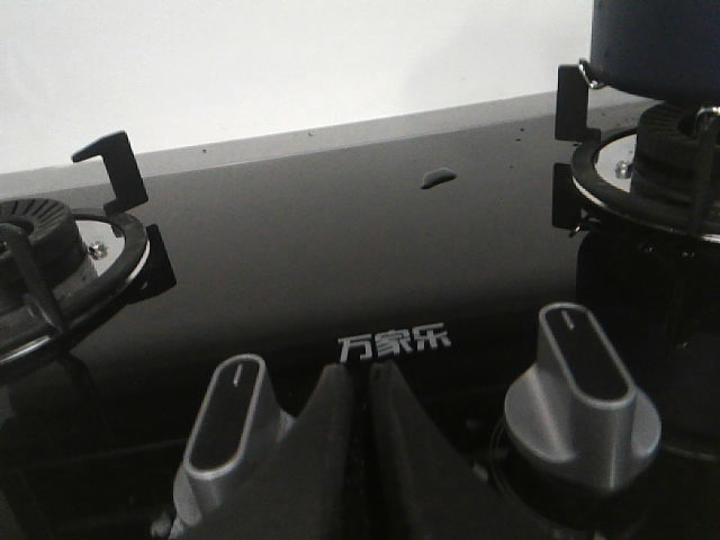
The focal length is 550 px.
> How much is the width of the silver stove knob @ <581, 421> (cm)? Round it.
4cm
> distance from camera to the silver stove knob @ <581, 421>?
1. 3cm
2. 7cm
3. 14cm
3
